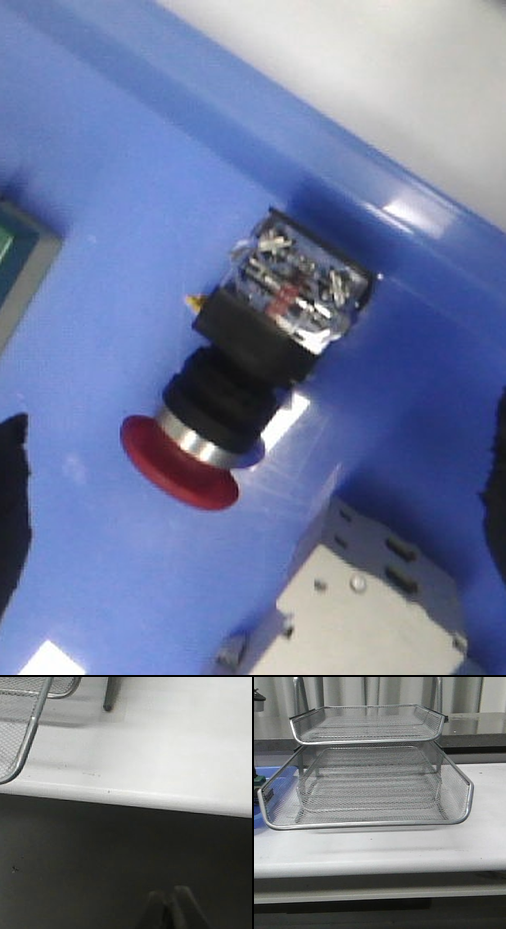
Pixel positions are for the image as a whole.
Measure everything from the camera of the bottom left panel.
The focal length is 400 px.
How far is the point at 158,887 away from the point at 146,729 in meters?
0.729

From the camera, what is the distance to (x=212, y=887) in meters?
1.094

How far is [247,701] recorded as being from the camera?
47.5 centimetres

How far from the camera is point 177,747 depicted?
1.486 feet

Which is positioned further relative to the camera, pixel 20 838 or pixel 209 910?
pixel 20 838

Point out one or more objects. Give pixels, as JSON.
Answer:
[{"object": "rack", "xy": [28, 738]}]

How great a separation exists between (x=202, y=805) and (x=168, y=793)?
38 millimetres

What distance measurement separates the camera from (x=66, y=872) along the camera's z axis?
3.870 feet

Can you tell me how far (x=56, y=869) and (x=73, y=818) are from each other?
164 millimetres

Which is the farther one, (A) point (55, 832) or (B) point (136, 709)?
(A) point (55, 832)

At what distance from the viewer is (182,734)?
461mm

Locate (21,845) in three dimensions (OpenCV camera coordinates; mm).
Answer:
(-308, 128, 1239)

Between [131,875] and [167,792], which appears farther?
[131,875]

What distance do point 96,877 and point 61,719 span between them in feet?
2.425

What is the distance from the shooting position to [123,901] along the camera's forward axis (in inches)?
43.97

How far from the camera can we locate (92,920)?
1.106 metres

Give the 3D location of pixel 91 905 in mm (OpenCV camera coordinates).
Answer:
(-95, 284, 1125)

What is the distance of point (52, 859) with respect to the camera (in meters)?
1.203
